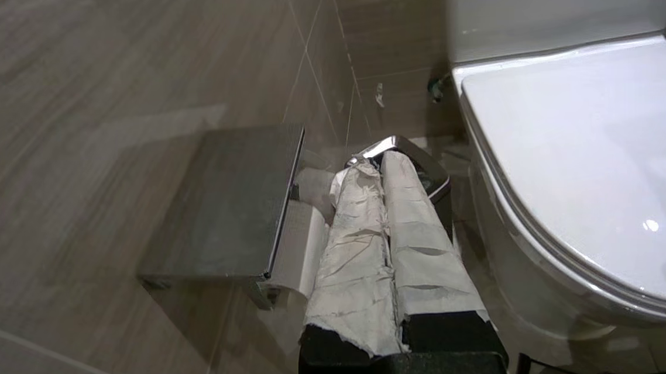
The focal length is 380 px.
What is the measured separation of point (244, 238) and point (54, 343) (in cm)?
12.6

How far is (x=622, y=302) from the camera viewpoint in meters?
0.437

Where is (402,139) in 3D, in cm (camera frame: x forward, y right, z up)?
(91.2, 16.7, 11.4)

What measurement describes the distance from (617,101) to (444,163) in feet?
2.097

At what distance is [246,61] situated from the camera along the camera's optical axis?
1.608ft

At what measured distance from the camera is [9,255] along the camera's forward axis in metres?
0.201

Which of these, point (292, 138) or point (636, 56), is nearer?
point (292, 138)

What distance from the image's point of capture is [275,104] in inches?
22.43

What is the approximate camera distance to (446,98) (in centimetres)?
119.6

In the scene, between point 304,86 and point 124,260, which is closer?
point 124,260

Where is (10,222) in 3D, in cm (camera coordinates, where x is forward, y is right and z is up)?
(20.3, -17.0, -1.9)

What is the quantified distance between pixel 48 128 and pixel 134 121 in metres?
0.070

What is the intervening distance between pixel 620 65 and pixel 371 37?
0.634m

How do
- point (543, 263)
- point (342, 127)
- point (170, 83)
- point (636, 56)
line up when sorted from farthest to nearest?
point (342, 127)
point (636, 56)
point (543, 263)
point (170, 83)

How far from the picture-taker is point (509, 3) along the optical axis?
0.707 metres

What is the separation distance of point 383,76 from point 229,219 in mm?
991

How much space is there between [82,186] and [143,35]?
0.139 meters

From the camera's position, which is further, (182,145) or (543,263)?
(543,263)

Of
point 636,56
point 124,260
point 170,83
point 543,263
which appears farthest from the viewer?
point 636,56

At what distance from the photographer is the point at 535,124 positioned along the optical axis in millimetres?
615

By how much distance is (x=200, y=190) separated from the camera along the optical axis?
0.331 m

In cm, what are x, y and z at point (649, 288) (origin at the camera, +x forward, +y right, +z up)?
(41.5, 35.7, -11.5)

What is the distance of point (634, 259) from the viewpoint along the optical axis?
438 millimetres
